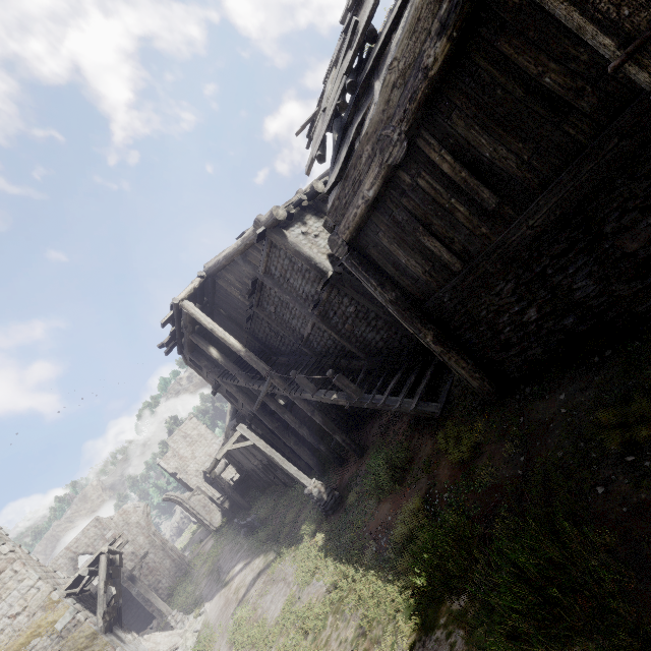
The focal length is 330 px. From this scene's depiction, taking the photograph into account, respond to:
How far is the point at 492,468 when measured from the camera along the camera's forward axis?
19.0 ft

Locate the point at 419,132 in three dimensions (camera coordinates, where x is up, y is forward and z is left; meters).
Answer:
(2.98, 5.04, -1.46)

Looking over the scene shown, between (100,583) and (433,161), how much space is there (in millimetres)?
20070

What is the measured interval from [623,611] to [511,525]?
5.74 ft

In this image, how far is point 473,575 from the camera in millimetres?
4777

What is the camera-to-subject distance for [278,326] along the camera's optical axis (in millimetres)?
15188

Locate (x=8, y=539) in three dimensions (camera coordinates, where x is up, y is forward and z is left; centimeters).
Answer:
(-958, 1457, 1418)

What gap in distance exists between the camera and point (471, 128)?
4.63 meters

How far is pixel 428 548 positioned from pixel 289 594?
6893 millimetres

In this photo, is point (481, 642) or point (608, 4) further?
point (481, 642)

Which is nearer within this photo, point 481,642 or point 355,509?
point 481,642

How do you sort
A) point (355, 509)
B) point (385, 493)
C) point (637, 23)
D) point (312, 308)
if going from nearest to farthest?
point (637, 23) < point (385, 493) < point (355, 509) < point (312, 308)

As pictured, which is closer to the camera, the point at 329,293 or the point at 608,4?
the point at 608,4

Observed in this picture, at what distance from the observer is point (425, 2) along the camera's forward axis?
408 centimetres

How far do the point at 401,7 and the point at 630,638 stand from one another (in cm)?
792

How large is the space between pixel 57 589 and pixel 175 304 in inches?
511

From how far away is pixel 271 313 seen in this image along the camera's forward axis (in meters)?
15.1

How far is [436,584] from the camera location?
4.98 m

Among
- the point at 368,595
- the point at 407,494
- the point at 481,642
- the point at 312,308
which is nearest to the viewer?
the point at 481,642

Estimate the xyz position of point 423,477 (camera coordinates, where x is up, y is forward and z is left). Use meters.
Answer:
(-3.73, 7.99, -2.41)

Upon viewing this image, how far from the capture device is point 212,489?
37781 mm

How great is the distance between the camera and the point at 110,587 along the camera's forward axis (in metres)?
13.7

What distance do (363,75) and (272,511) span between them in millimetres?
22816
